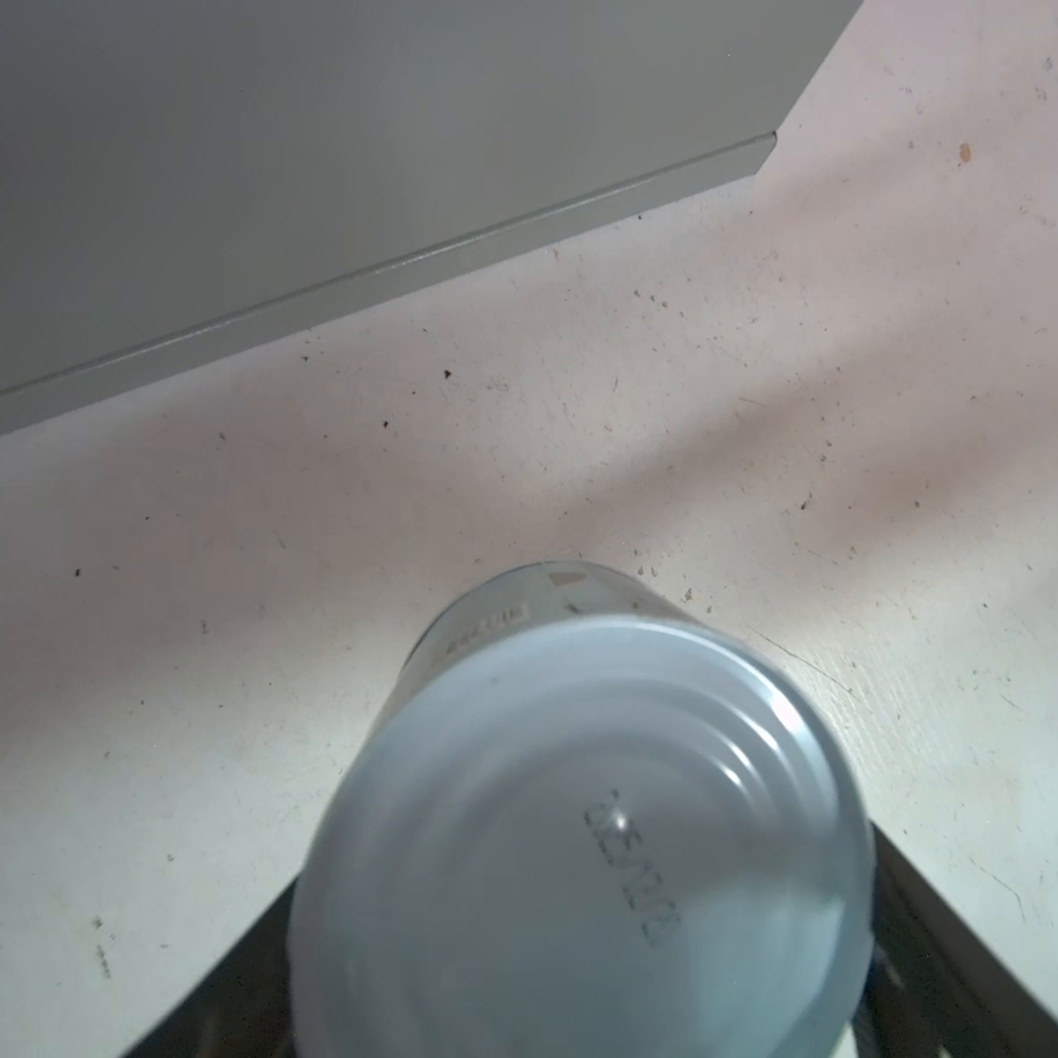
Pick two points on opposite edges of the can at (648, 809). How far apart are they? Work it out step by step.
True size ≈ 6.9 cm
Edge pixels: (327, 809), (863, 809)
Size in the image = 863 - 327 = 536 px
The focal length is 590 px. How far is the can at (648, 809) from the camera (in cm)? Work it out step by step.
Distance from the camera = focal length · true size / size in the image = 590 · 6.9 / 536 = 7.6 cm
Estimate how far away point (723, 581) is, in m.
0.23
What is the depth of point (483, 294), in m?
0.21
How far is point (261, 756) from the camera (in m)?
0.19
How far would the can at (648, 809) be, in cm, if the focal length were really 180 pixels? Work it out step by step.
Distance from the camera = focal length · true size / size in the image = 180 · 6.9 / 536 = 2.3 cm
